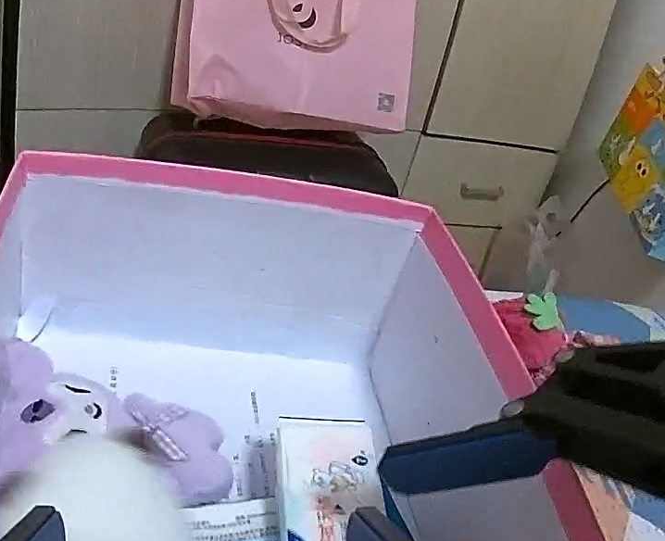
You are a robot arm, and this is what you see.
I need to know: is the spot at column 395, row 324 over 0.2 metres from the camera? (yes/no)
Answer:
yes
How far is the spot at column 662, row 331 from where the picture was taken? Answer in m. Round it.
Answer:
0.56 metres
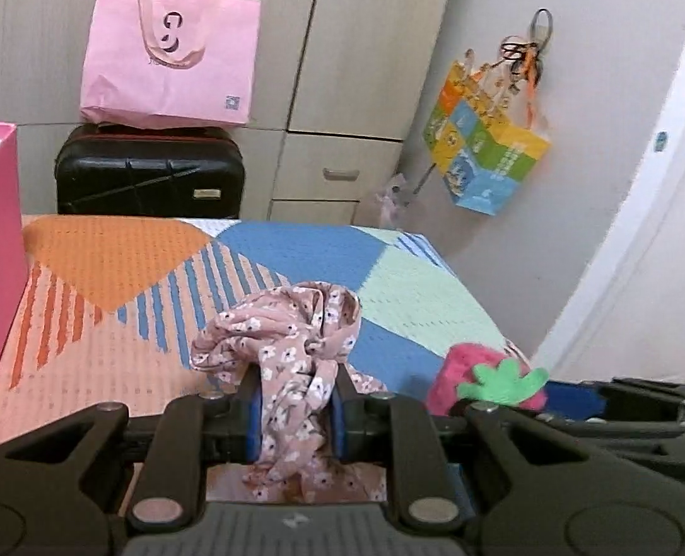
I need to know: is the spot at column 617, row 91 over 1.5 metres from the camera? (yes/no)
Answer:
no
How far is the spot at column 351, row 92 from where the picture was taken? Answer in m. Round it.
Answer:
1.06 metres
